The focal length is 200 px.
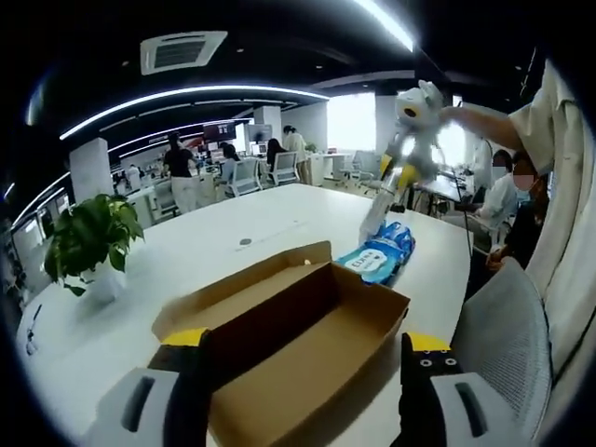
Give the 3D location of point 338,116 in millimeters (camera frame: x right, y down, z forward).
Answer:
(816, -3257, 4279)

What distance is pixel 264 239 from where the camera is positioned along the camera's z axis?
61.6 centimetres

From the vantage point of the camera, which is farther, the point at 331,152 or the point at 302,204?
the point at 331,152

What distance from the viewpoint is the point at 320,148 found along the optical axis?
16.275ft

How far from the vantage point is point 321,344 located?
0.945 ft

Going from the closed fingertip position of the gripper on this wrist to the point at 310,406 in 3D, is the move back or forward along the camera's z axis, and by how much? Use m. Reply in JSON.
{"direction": "forward", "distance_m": 0.069}

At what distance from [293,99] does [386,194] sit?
5.769 meters

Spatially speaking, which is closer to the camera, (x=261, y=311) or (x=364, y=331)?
(x=261, y=311)

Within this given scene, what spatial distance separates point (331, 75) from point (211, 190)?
3.607m

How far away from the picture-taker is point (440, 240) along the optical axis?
572 mm

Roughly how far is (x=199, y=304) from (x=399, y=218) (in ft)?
2.482

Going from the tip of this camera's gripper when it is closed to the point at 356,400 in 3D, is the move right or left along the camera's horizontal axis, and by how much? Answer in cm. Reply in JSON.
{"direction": "right", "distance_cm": 6.9}

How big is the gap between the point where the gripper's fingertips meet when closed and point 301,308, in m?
0.199

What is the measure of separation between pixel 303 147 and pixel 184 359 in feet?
12.137

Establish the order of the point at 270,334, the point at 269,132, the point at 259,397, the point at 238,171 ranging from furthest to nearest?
the point at 269,132 → the point at 238,171 → the point at 270,334 → the point at 259,397

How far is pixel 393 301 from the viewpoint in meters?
0.265

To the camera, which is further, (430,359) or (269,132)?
(269,132)

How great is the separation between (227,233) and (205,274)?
0.244 meters

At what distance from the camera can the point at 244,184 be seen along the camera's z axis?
2638mm

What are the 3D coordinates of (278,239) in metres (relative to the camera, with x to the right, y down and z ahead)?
(-0.088, -0.010, 0.613)

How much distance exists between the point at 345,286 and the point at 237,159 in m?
2.713

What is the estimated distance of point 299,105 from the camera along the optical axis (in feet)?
15.916

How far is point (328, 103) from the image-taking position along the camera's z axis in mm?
4295

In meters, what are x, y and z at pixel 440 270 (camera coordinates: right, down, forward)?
(0.356, 0.073, 0.430)

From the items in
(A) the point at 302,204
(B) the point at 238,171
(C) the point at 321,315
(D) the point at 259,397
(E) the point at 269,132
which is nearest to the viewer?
(D) the point at 259,397

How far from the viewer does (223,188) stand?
8.801 feet

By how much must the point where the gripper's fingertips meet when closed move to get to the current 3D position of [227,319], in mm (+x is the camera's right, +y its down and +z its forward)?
(-102, 51, 107)
